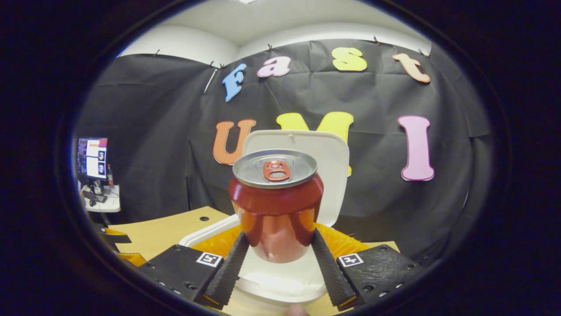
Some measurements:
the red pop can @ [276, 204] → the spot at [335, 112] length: 57.8 centimetres
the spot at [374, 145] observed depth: 45.0 centimetres
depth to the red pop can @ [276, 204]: 7.5 centimetres
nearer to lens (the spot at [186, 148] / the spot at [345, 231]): the spot at [345, 231]
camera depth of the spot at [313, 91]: 57.8 centimetres
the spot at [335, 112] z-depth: 53.1 centimetres
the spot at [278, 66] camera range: 66.1 centimetres
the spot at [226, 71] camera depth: 88.7 centimetres
